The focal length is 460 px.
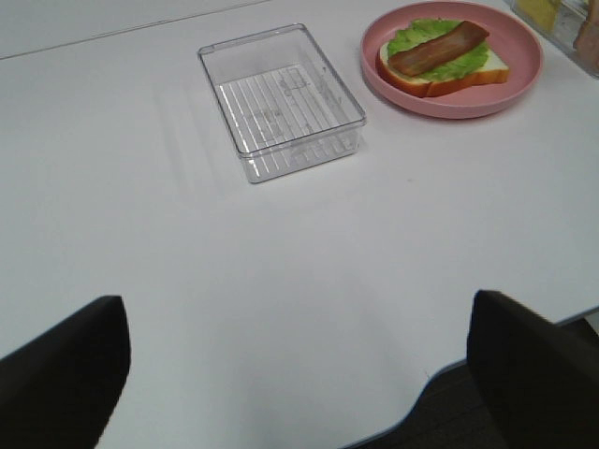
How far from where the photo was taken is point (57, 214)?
1.500 ft

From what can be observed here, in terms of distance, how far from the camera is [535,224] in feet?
1.404

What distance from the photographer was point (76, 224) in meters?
0.448

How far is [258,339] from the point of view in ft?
1.214

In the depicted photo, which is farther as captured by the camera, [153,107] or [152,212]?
[153,107]

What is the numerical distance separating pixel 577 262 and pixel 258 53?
1.335 feet

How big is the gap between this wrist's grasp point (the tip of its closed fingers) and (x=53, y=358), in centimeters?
5.7

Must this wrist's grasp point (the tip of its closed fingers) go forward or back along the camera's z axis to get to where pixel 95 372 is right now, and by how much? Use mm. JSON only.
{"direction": "back", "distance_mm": 19}

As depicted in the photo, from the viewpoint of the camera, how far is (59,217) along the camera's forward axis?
1.492ft

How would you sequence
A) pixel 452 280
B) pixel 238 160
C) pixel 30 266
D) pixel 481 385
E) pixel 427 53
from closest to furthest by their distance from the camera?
pixel 481 385 → pixel 452 280 → pixel 30 266 → pixel 238 160 → pixel 427 53

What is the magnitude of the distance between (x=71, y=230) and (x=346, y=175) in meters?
0.274

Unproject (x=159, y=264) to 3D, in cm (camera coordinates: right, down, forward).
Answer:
(-12.5, 5.4, 41.7)

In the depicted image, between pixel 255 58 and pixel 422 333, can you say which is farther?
pixel 255 58

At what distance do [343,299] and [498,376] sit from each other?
0.284 metres

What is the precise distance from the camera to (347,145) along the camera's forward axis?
477 mm

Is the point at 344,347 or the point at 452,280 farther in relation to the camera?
the point at 452,280

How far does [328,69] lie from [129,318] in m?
0.326

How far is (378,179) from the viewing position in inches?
18.48

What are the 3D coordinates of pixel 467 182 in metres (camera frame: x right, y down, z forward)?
(0.169, -0.021, 0.461)

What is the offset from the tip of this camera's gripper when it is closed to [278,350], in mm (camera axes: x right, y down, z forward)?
(-15, 83, 243)

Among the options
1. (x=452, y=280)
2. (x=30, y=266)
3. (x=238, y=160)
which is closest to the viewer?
(x=452, y=280)

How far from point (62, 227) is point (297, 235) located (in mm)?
226

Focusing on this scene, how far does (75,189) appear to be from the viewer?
47.6 centimetres

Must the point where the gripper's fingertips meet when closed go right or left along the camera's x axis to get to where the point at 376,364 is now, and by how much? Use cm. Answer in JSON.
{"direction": "right", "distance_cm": 6.0}

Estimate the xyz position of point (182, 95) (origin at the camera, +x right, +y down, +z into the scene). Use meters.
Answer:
(-0.139, -0.131, 0.563)

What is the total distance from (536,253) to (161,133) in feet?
1.315

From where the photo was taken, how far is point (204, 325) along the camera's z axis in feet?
1.243
